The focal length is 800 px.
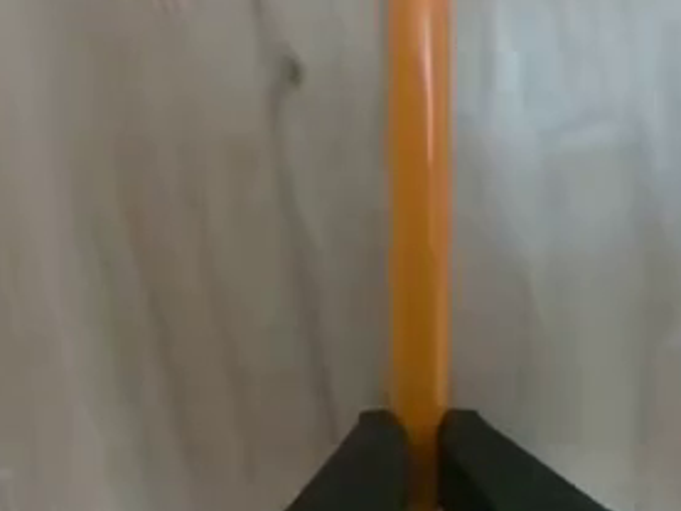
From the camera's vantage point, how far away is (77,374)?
11.0 cm

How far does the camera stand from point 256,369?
11.0cm

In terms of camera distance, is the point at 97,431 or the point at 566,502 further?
the point at 97,431

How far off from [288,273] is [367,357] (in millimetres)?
16

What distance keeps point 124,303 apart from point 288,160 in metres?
0.030

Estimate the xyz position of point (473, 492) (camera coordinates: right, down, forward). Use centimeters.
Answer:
(1.4, 2.4, 8.0)

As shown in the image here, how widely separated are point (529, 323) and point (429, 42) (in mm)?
40

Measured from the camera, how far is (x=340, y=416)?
4.36 inches

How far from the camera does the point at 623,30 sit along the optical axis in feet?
0.347

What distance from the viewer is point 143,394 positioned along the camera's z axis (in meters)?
0.110

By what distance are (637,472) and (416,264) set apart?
44 mm

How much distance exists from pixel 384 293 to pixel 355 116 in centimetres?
2.4

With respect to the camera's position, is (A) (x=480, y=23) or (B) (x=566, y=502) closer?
(B) (x=566, y=502)

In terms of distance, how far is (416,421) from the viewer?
10.6 cm

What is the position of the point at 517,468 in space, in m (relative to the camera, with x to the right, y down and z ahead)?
(0.019, 0.023, 0.085)

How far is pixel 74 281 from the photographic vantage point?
10.9 cm

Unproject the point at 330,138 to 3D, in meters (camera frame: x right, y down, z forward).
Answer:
(-0.001, -0.015, 0.107)

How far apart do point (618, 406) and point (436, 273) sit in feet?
0.106

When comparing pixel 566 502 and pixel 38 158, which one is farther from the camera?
pixel 38 158

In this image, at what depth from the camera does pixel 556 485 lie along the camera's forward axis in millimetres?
80

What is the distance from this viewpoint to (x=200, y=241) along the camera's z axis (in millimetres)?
108
